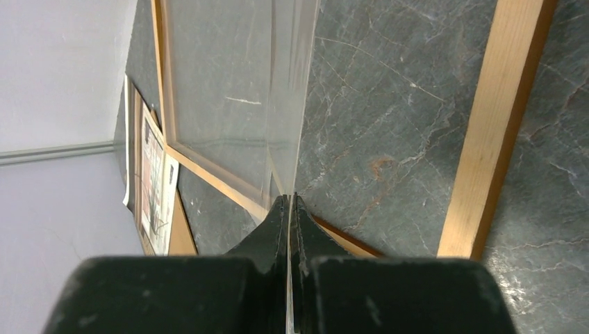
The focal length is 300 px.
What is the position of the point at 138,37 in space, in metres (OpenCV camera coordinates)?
(-0.276, -0.232, 0.532)

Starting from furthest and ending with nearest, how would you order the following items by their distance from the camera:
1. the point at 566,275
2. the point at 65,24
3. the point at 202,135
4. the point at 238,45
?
the point at 65,24 → the point at 202,135 → the point at 238,45 → the point at 566,275

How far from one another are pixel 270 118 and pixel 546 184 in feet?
0.67

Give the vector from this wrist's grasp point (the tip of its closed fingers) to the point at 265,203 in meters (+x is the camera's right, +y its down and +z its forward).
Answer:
(-0.026, 0.019, 0.156)

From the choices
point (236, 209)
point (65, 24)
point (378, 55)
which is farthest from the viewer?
point (65, 24)

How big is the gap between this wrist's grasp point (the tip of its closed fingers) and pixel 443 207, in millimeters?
88

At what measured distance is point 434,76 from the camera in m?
0.16

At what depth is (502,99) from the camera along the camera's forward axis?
0.12 metres

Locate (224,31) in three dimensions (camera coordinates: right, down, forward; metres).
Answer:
(-0.070, -0.141, 0.308)

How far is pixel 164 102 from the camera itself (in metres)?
0.46

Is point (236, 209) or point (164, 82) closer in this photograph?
point (236, 209)

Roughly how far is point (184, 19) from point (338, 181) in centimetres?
30.1

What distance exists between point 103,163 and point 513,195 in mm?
1072

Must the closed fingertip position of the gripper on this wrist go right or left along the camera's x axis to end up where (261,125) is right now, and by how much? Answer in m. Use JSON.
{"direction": "left", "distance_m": 0.029}

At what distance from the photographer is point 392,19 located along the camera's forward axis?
0.17m

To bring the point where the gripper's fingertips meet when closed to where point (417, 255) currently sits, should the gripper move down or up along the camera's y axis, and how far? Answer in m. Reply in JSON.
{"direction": "down", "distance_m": 0.037}

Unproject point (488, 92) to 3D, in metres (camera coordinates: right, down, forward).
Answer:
(0.085, -0.033, 0.129)

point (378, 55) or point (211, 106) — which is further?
point (211, 106)

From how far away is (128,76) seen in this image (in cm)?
62.2

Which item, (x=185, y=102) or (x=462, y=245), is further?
(x=185, y=102)

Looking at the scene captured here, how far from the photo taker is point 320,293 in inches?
1.23

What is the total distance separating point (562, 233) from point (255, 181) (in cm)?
24.2

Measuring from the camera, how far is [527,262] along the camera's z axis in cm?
14.1

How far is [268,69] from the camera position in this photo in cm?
26.5

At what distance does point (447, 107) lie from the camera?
0.16m

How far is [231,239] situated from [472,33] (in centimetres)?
33.0

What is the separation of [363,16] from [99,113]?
2.776 ft
